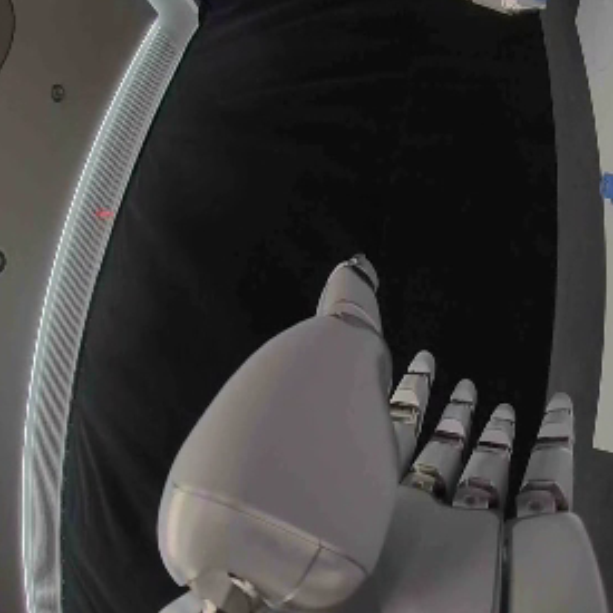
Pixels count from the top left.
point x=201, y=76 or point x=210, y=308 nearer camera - Point x=210, y=308
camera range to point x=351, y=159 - 736 millimetres
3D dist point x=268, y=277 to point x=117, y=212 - 1010 millimetres
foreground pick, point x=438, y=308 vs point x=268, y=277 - Point x=438, y=308
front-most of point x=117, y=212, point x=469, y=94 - Point x=469, y=94
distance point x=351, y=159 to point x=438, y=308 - 385 millimetres
